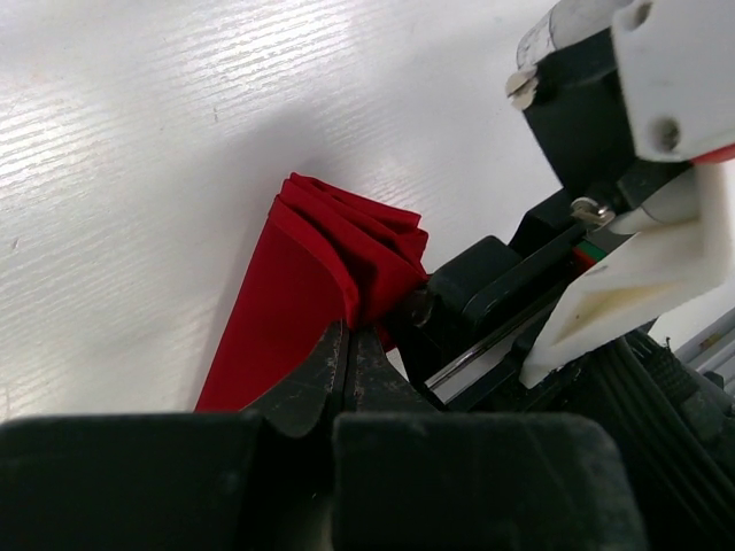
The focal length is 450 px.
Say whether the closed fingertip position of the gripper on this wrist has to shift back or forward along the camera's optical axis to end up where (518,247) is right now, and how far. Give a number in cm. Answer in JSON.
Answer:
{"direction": "back", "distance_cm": 2.5}

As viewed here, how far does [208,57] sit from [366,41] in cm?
6.8

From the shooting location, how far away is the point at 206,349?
204 mm

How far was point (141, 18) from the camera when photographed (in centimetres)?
15.9

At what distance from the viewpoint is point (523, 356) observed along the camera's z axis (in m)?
0.102

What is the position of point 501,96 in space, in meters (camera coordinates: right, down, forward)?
(0.067, -0.095, 0.230)

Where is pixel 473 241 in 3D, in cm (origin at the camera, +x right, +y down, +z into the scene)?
(5.7, -2.2, 24.9)

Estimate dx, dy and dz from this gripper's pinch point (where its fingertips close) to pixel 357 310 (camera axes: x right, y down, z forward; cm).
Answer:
(0.2, -0.8, -1.6)

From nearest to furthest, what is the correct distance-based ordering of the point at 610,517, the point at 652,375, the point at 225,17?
1. the point at 610,517
2. the point at 652,375
3. the point at 225,17

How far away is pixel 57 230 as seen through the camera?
16.7cm

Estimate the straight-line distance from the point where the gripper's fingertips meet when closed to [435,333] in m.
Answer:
0.035

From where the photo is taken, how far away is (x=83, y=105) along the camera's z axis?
0.523 feet

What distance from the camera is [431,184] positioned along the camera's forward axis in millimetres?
227

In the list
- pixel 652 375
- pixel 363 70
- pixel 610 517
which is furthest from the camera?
pixel 363 70

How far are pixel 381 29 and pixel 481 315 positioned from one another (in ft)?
0.505

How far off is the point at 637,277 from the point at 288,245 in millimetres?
124

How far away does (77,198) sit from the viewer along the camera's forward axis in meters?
0.167

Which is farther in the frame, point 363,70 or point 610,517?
point 363,70

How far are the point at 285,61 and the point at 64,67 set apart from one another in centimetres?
7.8

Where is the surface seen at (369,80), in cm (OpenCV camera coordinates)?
(-0.1, -9.0, 19.9)

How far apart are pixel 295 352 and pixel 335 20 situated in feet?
0.457

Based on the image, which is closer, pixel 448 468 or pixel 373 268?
pixel 448 468

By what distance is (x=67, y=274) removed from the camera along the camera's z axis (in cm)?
17.2

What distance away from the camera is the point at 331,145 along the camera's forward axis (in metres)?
0.201

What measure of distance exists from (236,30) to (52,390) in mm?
163

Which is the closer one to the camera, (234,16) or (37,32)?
(37,32)

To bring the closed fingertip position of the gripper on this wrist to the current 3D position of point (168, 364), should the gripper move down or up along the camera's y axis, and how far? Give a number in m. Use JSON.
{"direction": "down", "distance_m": 0.020}
